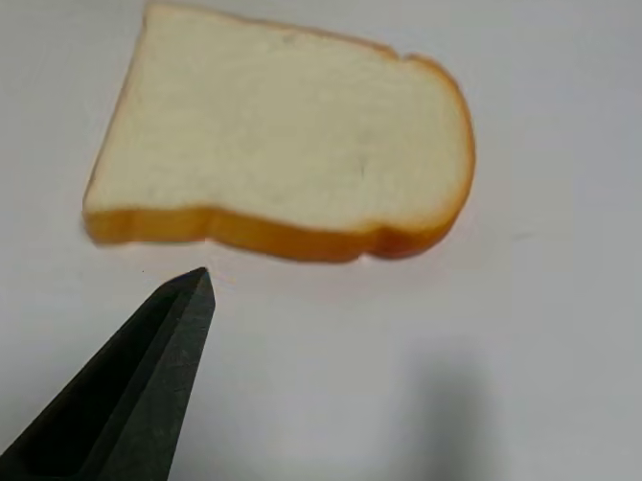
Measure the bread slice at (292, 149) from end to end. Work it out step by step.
Physical size ~ 13.6 cm
Endpoints: (111, 119), (473, 179)
Size in pixels = sqrt((473 - 111)**2 + (179 - 119)**2) = 367 px
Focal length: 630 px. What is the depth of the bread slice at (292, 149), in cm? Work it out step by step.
Depth = focal length * physical size / size in pixels = 630 * 13.6 / 367 = 23.3 cm
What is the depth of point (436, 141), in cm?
25.2
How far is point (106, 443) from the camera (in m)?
0.08
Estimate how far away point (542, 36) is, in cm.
34.2
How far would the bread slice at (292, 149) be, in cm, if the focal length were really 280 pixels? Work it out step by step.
Depth = focal length * physical size / size in pixels = 280 * 13.6 / 367 = 10.4 cm
